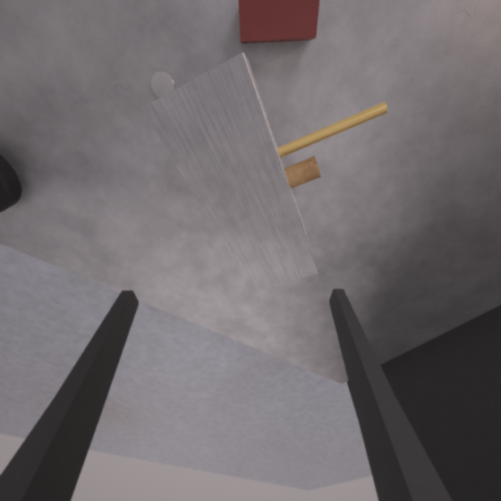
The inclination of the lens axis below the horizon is 53°.
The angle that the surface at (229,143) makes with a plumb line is 90°.
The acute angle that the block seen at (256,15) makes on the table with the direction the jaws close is 2°.
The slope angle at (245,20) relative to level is 0°.
